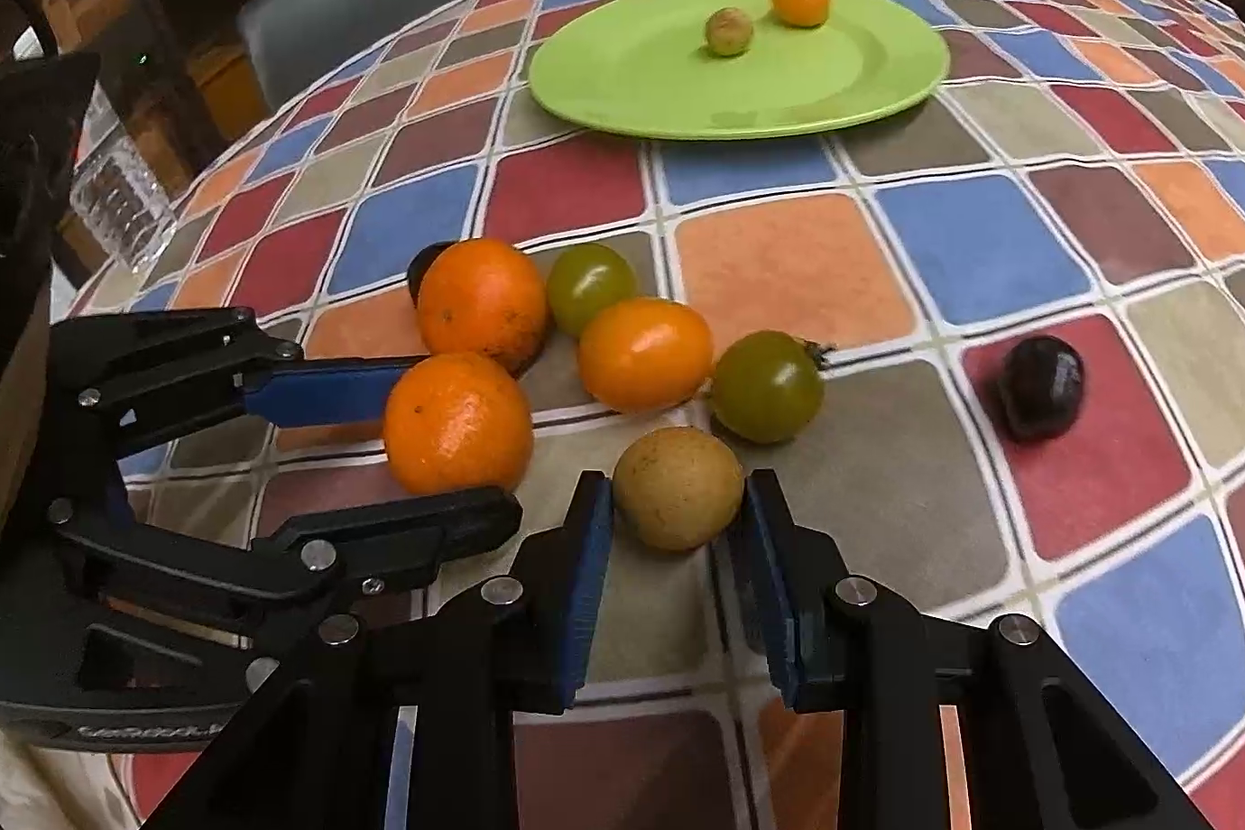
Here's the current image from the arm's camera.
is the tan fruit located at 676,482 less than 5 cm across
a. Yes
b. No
a.
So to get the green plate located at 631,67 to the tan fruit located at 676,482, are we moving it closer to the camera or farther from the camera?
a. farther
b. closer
b.
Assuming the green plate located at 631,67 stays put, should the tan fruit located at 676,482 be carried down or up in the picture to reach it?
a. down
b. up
b.
